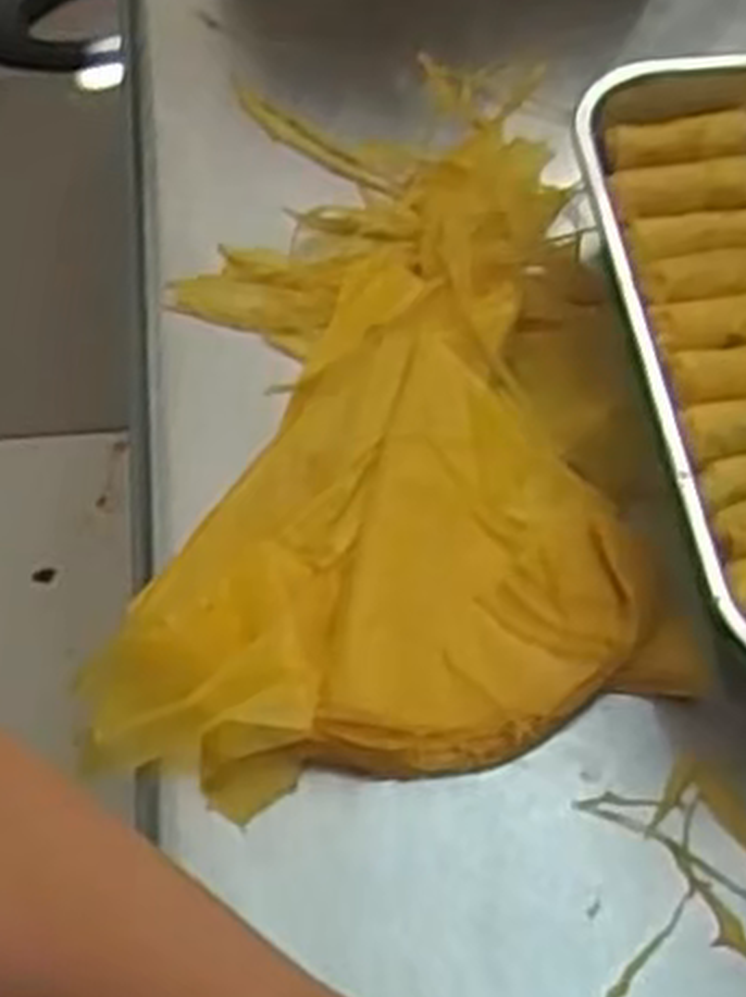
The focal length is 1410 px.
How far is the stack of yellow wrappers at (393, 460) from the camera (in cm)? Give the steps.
Edges: (427, 66), (427, 778)
Real size ≈ 34.7 cm
Size in pixels = 778 - 66 = 712 px
Distance from the camera = focal length * real size / size in pixels = 1410 * 34.7 / 712 = 68.7 cm
